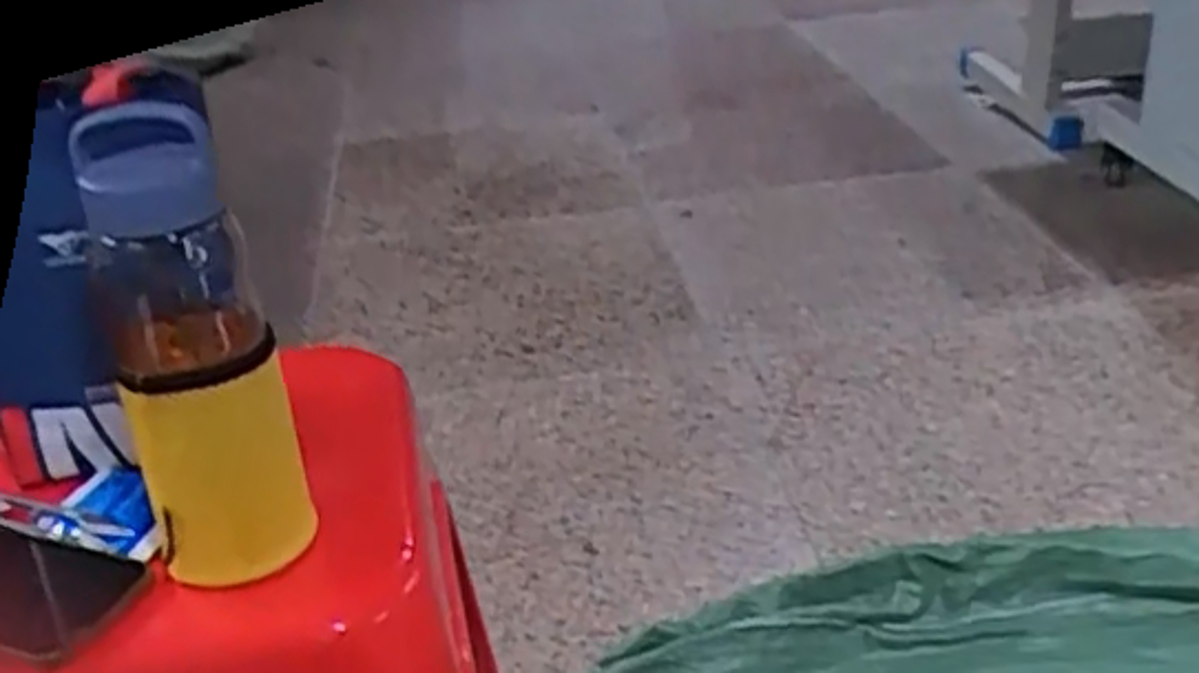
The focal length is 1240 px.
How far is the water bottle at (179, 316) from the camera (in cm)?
59.4
